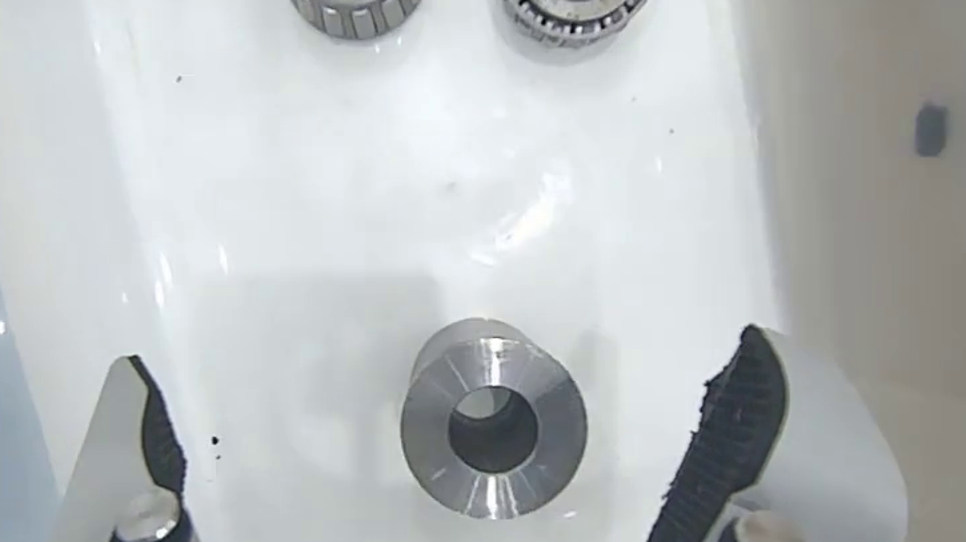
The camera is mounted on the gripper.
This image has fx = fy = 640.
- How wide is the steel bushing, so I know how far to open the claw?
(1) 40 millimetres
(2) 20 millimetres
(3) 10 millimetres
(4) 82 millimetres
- 1
